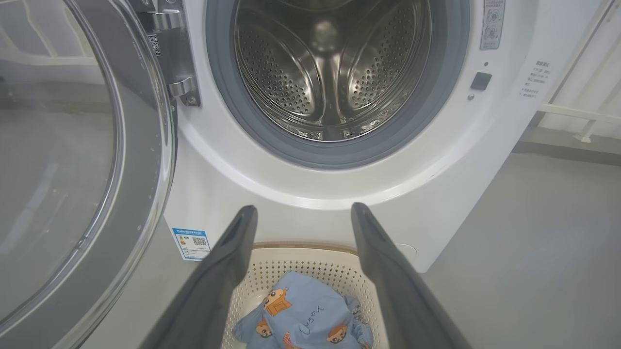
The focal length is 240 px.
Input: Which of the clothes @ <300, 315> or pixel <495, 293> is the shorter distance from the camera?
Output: the clothes @ <300, 315>
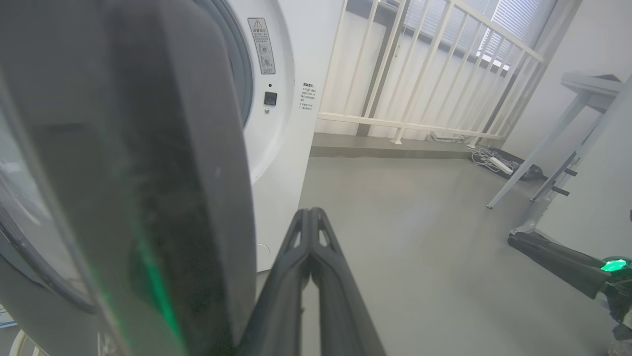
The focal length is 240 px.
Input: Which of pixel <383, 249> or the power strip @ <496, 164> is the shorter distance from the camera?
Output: pixel <383, 249>
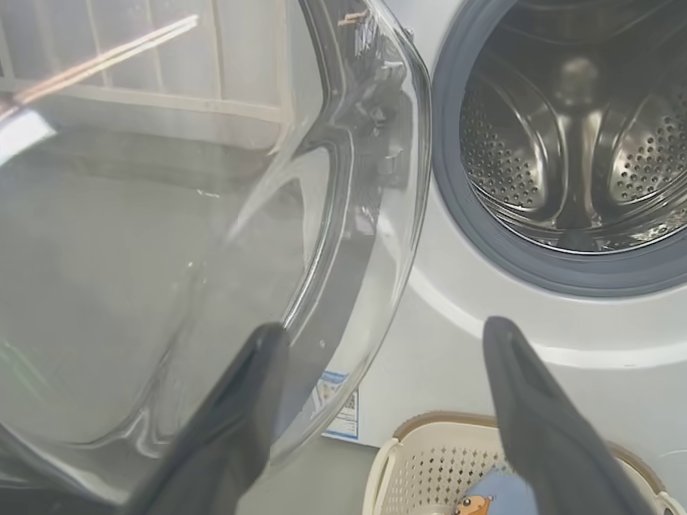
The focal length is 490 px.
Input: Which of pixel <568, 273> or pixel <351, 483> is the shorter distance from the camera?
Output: pixel <568, 273>
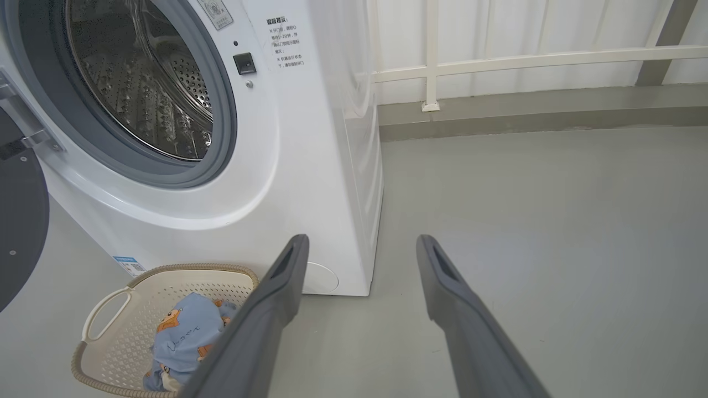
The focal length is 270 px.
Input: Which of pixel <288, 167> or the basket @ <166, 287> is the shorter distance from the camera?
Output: pixel <288, 167>
